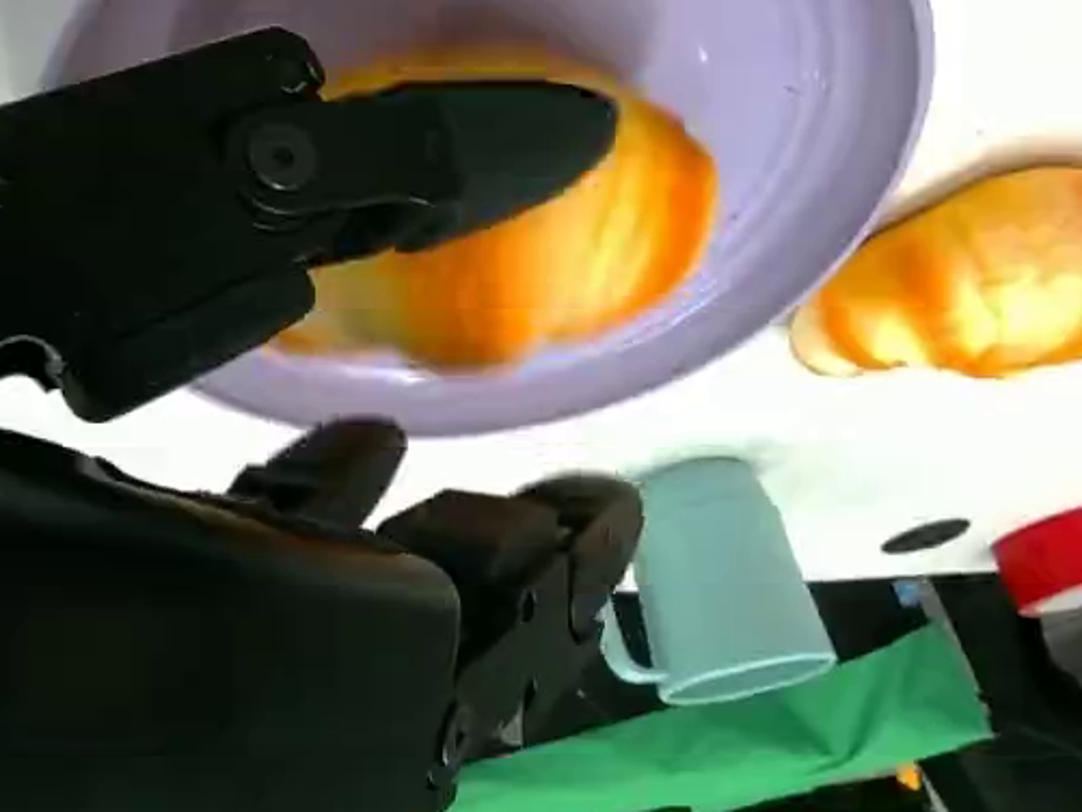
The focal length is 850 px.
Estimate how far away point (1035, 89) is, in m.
0.222
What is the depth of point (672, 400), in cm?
34.2
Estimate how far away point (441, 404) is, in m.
0.276
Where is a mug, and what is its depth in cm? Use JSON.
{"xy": [733, 627], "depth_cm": 35.7}
